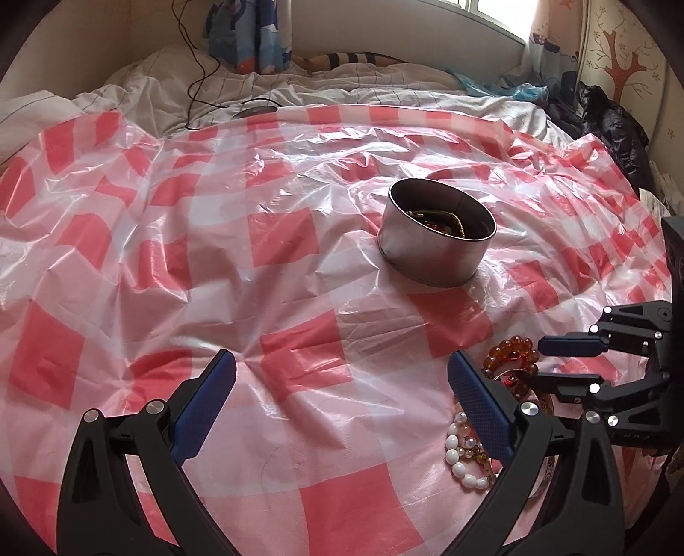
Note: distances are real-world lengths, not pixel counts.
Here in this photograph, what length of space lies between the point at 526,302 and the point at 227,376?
22.8 centimetres

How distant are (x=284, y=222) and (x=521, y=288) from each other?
221 millimetres

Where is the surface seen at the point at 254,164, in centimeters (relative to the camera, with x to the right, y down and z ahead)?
(-10.2, -13.7, 28.3)

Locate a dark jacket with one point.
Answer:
[606,124]

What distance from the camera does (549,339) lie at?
0.482 ft

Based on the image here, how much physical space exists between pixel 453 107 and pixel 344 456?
2.489 ft

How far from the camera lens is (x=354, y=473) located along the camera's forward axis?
10.8 cm

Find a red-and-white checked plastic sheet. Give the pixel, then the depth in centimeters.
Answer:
(265, 239), 20.5 centimeters

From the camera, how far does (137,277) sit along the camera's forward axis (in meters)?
0.173

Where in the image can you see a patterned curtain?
[248, 34]

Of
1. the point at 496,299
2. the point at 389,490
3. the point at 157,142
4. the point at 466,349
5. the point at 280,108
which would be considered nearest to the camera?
the point at 389,490

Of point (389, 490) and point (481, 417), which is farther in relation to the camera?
point (389, 490)

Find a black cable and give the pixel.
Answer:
[204,72]

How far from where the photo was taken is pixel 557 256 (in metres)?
0.231

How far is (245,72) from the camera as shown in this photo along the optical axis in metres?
0.542

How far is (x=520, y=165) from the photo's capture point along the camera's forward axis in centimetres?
44.0

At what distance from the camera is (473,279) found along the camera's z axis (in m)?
0.212

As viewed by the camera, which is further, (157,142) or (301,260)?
(157,142)

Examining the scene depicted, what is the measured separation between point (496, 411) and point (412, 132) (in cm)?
44.7

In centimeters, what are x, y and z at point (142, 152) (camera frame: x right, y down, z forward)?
(-30.3, -19.4, 28.5)

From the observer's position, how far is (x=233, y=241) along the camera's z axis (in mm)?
198
